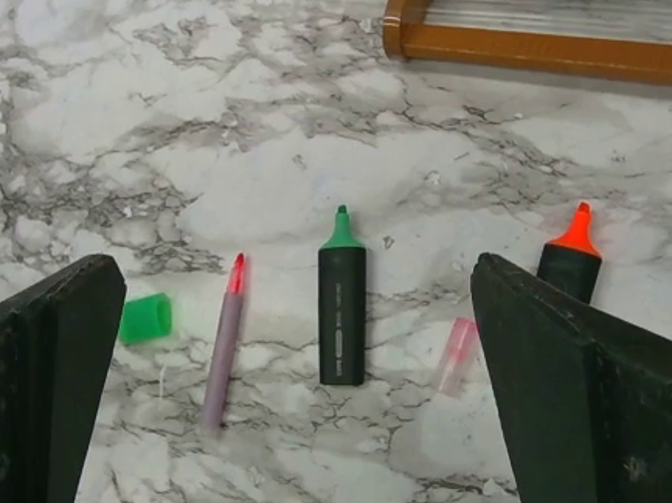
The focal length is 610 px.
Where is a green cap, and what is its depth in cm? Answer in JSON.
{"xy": [145, 322], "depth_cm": 36.9}
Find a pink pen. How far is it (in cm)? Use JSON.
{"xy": [230, 314], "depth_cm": 35.7}
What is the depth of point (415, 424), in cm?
30.8
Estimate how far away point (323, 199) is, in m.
0.371
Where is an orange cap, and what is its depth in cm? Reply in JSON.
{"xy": [576, 239], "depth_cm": 30.1}
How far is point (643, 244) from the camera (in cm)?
30.1
